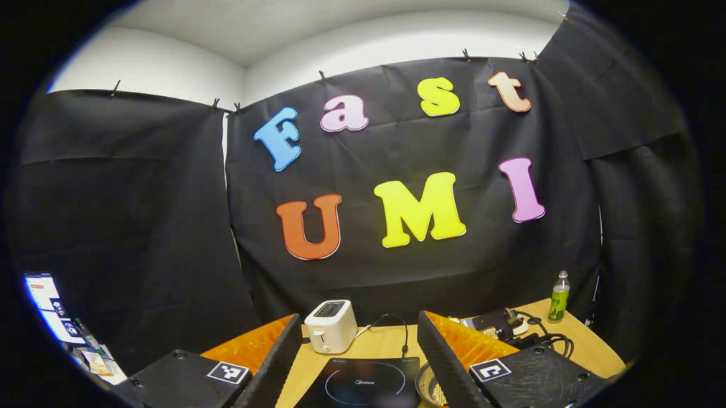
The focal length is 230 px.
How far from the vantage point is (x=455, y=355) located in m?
0.08

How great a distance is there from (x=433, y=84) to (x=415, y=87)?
9.3 centimetres

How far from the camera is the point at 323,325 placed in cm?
57.4

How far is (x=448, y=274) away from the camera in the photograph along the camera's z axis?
0.80 meters

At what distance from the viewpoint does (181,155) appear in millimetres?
773

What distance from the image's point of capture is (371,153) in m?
0.94

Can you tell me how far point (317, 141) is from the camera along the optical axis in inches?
38.56

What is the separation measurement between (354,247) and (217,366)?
84.8 cm

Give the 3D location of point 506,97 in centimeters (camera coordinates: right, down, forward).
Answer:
(66.5, -58.3, 81.4)

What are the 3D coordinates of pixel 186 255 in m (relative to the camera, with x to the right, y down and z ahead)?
(-0.712, 0.222, 0.704)

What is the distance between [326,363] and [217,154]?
1.11 m

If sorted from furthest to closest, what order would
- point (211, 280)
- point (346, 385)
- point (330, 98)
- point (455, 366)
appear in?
point (330, 98)
point (211, 280)
point (346, 385)
point (455, 366)

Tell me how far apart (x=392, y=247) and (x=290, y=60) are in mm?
1722

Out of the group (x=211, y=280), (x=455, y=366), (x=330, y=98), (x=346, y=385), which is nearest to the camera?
(x=455, y=366)

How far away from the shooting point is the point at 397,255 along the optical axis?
2.820ft

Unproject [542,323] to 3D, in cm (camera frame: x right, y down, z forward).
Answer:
(56.4, 40.7, 45.3)

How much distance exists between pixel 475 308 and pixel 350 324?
0.51 meters

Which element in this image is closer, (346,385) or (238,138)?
(346,385)

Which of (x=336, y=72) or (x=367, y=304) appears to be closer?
(x=367, y=304)

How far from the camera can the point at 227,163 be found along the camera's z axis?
1031mm

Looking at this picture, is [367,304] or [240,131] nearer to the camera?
[367,304]

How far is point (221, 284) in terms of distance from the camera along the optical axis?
0.80m

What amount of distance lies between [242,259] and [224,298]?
9.39 inches
